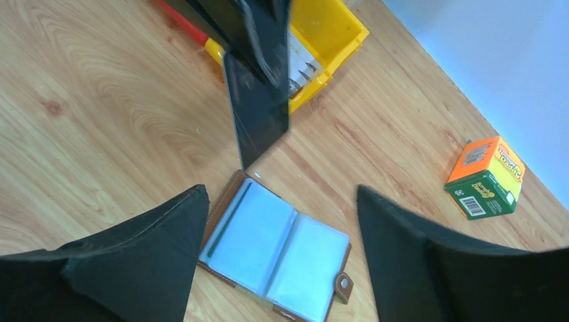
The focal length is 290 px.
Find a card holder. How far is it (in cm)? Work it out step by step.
Location: (264, 255)
Opposite edges: (253, 298), (304, 215)
Size in pixels = √((304 − 253)² + (298 − 215)²) = 97 px
Physical size ≈ 9.8 cm
Distance from the camera = focal length × physical size / size in pixels = 290 × 9.8 / 97 = 29.3 cm
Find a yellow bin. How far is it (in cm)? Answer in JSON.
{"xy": [327, 27], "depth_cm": 39.5}
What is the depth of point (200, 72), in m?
0.333
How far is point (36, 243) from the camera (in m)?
0.215
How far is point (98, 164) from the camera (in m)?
0.252
